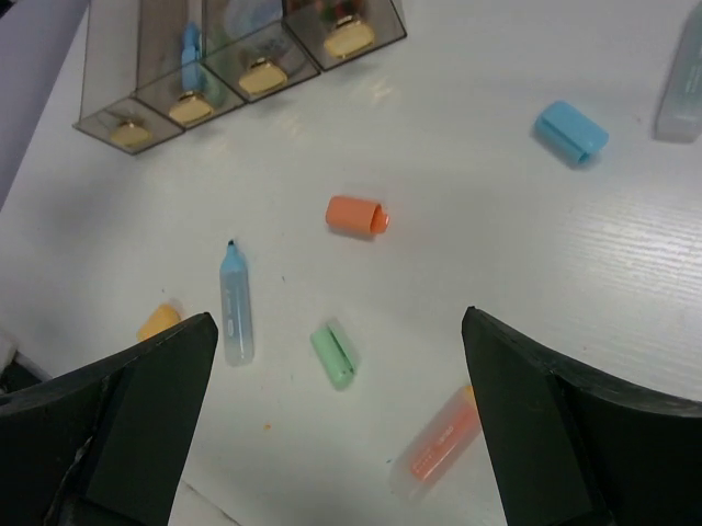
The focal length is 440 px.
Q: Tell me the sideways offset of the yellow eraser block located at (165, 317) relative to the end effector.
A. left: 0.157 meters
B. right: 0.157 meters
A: A.
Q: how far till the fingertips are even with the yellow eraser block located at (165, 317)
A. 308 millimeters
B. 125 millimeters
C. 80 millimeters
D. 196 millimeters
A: B.
